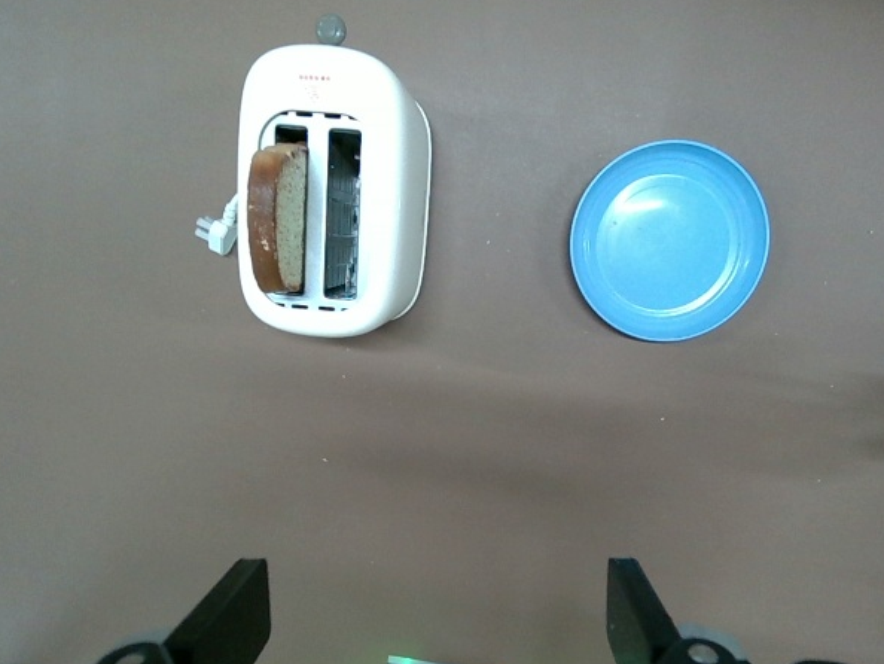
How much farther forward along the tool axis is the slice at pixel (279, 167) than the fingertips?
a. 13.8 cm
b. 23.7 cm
b
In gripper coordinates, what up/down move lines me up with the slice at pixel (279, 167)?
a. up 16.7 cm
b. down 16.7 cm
a
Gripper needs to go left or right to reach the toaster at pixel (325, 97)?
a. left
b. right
a
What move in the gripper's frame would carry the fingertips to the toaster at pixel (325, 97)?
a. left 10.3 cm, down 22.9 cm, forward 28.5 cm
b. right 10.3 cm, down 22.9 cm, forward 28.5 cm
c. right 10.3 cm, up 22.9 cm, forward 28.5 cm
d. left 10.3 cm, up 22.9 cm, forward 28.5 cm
d
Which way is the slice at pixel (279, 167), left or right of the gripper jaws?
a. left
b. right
a
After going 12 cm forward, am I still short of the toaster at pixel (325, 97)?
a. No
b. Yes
b
